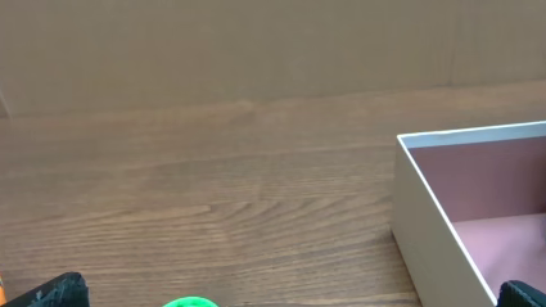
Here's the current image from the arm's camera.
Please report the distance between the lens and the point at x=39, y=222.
40.2 cm
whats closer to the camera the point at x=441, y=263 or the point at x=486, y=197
the point at x=441, y=263
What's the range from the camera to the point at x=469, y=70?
58.0 cm
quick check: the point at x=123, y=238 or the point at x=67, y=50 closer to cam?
the point at x=123, y=238
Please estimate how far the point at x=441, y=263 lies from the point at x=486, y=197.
12.9 cm
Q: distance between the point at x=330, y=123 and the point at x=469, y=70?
23.1 cm
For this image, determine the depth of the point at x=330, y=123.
52.4 cm
